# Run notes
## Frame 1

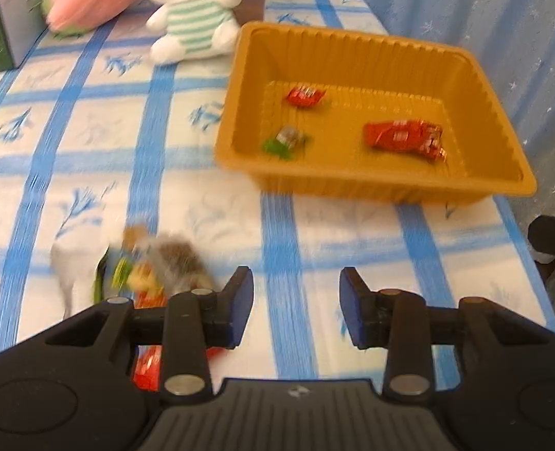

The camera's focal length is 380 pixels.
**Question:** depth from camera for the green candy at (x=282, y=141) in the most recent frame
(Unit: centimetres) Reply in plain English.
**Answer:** Maybe 35.3 cm.

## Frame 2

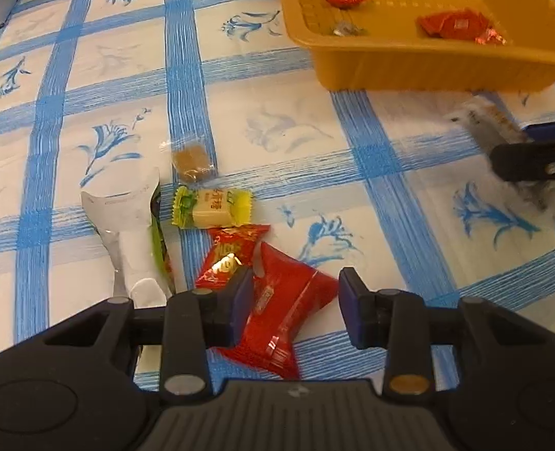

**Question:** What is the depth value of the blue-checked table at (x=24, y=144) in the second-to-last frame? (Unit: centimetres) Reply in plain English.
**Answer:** Somewhere near 34.9 cm.

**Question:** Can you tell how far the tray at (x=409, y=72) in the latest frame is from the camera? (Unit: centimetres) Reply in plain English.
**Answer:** 24.6 cm from the camera.

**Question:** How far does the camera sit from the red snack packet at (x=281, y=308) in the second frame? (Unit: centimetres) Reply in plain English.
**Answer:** Maybe 17.3 cm.

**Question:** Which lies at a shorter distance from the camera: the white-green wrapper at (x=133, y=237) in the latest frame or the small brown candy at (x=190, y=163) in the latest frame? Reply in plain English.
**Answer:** The nearer one is the white-green wrapper.

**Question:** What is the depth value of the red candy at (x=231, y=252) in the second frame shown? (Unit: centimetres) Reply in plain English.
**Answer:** 19.4 cm, roughly.

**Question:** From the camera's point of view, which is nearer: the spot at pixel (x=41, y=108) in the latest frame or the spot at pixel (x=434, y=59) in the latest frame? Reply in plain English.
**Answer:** The spot at pixel (x=434, y=59) in the latest frame, it seems.

